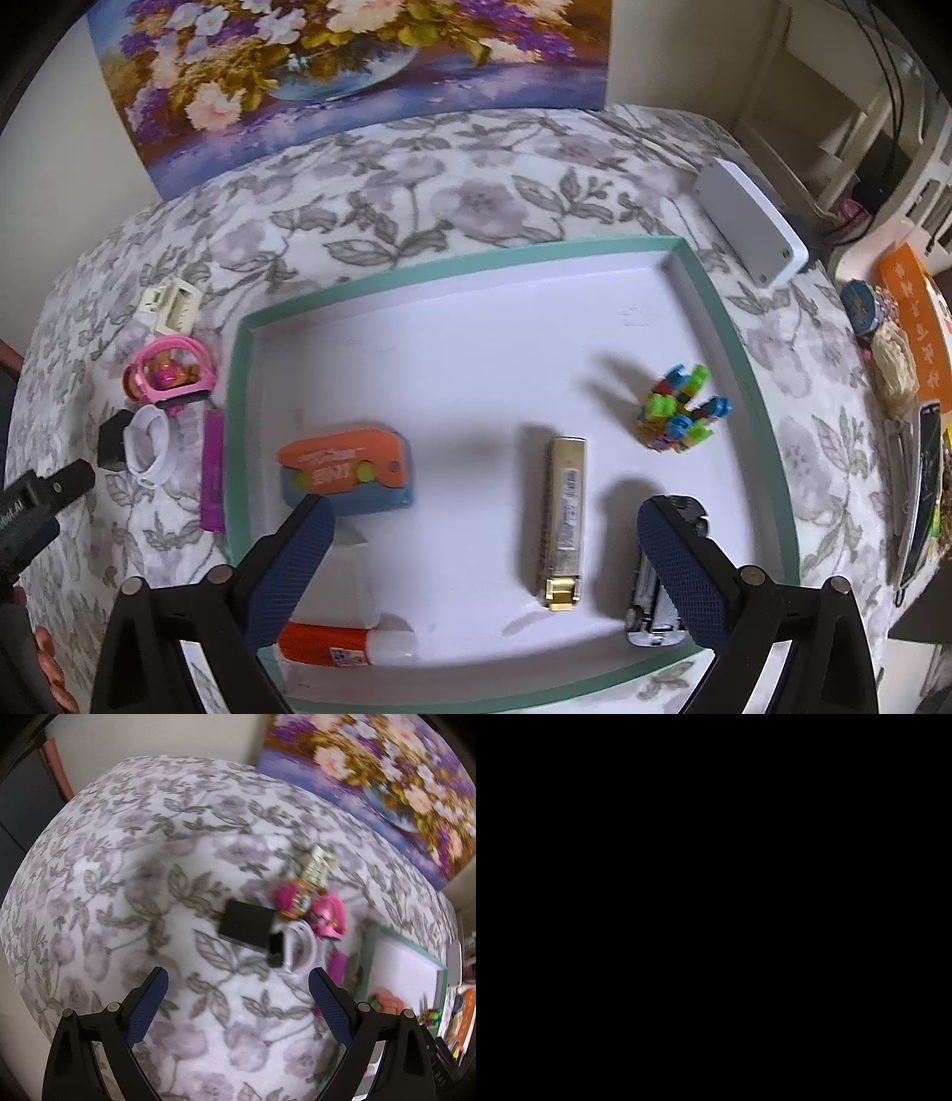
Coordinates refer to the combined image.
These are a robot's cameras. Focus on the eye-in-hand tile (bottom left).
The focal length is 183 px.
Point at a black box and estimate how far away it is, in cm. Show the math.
Pixel: (247, 927)
Endpoints: (221, 918), (270, 932)
Apparent size = sqrt((270 - 221)^2 + (932 - 918)^2) = 51 px
Real size: about 5.0 cm
Distance = focal length * real size / apparent size = 183 * 5.0 / 51 = 17.9 cm
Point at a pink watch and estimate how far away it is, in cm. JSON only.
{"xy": [330, 916], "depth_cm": 16.4}
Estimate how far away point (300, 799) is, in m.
0.296
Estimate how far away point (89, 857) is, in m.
0.214
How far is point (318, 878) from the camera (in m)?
0.227
